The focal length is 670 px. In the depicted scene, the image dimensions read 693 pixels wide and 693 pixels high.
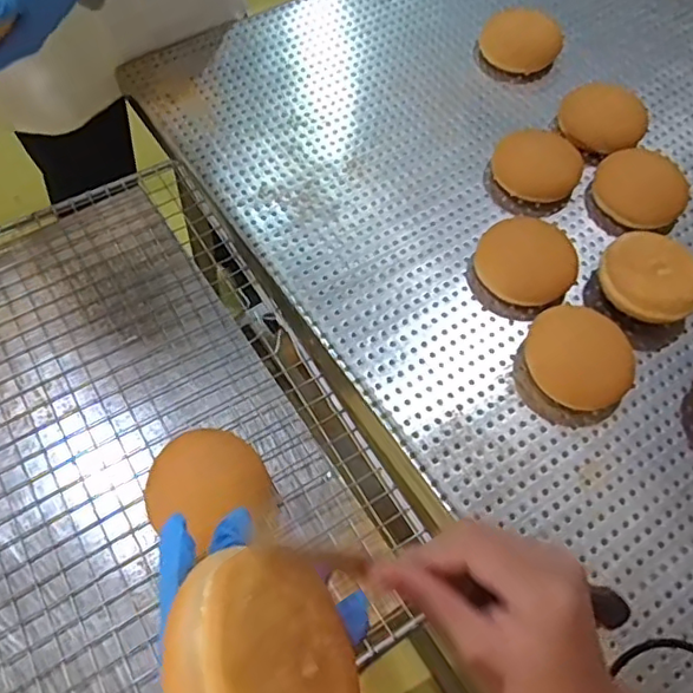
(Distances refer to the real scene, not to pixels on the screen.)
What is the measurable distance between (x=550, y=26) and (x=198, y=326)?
23.86 inches

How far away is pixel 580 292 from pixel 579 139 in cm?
22.9

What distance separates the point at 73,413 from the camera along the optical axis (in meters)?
0.60

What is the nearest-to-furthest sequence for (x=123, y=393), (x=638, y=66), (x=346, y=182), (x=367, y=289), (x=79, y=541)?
(x=79, y=541) → (x=123, y=393) → (x=367, y=289) → (x=346, y=182) → (x=638, y=66)

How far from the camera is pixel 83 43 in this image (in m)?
0.74

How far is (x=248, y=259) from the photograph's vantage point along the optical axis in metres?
0.70

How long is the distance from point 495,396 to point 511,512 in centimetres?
10.9

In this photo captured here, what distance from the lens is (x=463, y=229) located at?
75.0 cm

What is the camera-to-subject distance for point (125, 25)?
758 mm

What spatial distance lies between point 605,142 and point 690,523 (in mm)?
450

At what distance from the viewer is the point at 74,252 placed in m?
0.68

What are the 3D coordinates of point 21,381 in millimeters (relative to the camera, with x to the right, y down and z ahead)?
(-304, 33, 609)

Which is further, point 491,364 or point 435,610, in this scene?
point 491,364

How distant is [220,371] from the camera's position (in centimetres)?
62.7

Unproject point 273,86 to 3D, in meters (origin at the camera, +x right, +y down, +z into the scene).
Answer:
(-0.094, -0.336, 0.839)

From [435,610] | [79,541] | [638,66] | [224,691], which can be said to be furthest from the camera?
[638,66]

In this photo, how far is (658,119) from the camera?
85.9 centimetres

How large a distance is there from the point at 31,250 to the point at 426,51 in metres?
0.58

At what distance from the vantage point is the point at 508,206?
768 millimetres

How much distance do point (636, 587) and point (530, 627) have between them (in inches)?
13.39

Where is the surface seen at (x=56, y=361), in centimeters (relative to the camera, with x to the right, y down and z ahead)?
(-27.6, 1.5, 62.0)

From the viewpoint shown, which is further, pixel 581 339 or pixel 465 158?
pixel 465 158

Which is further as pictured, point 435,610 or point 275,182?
point 275,182
